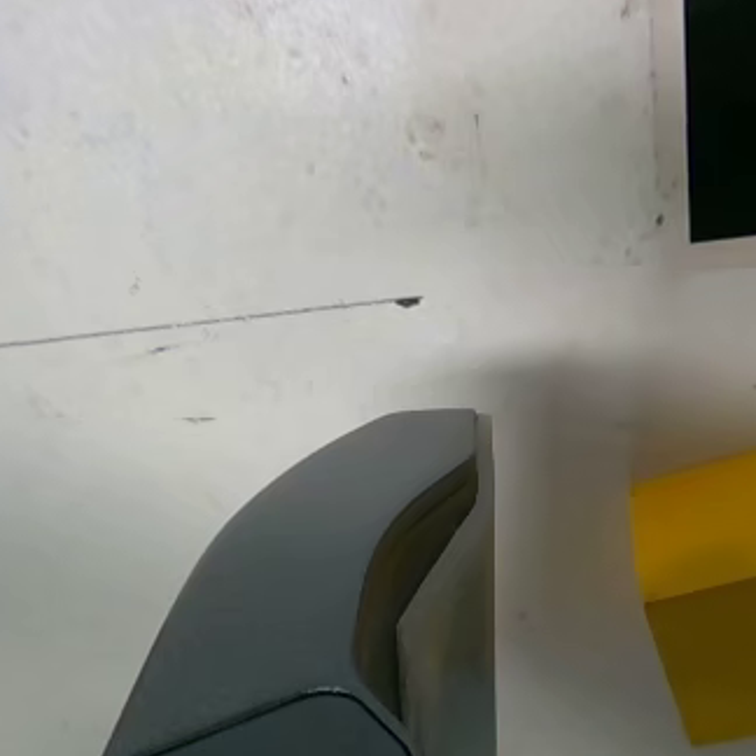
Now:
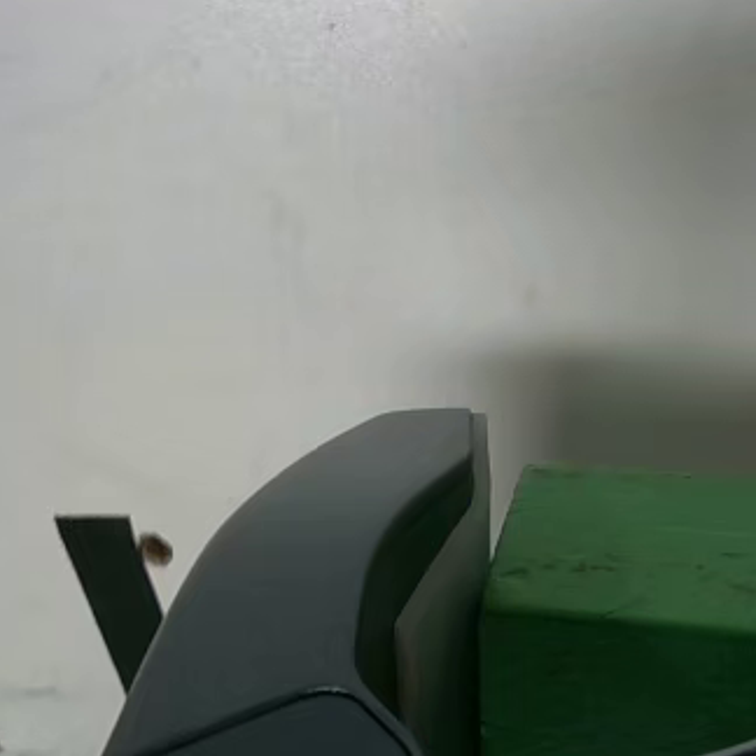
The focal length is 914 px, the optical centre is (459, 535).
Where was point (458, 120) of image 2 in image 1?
out of view
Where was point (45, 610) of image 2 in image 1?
out of view
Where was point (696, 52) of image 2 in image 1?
out of view
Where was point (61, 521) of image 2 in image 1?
out of view
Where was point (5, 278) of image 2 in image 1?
out of view
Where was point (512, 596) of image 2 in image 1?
moved
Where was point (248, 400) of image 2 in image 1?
out of view
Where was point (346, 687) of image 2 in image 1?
on the gripper
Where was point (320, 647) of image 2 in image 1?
on the gripper
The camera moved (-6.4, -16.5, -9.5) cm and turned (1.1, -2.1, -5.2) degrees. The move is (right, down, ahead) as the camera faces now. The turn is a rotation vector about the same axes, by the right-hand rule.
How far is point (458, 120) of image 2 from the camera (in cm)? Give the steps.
Same point in image 1: out of view, so can't triangulate
Estimated depth ≈ 14.9 cm
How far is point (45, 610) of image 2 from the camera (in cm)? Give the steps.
Same point in image 1: out of view, so can't triangulate
Estimated depth ≈ 23.2 cm
